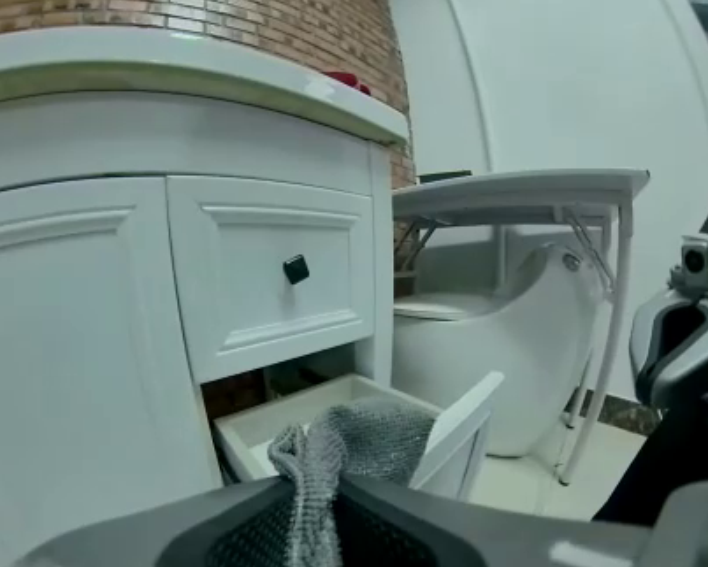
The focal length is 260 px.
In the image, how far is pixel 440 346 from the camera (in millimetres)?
700

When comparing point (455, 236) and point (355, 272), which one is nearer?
point (355, 272)

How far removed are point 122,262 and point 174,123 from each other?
0.509 ft

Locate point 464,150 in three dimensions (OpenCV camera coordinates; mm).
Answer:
(527, -633, 1222)

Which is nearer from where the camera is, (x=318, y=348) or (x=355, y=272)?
(x=318, y=348)

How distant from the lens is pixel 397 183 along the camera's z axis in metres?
1.303

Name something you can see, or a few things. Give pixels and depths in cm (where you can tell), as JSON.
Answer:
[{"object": "open drawer", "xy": [436, 429]}, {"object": "grey cloth", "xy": [322, 488], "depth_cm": 7.6}]

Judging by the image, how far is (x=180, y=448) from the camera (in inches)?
8.64

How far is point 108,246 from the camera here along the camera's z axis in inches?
7.25

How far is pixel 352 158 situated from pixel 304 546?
439 millimetres

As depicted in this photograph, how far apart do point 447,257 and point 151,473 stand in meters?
1.317

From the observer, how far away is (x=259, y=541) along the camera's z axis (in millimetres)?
53

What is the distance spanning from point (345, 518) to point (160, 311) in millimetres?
247

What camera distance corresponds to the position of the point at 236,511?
0.055m

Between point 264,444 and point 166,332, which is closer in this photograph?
point 166,332

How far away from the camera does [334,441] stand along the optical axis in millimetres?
101

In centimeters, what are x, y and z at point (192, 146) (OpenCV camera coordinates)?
(-16.0, -15.2, 24.0)

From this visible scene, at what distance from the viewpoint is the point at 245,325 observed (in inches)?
11.28
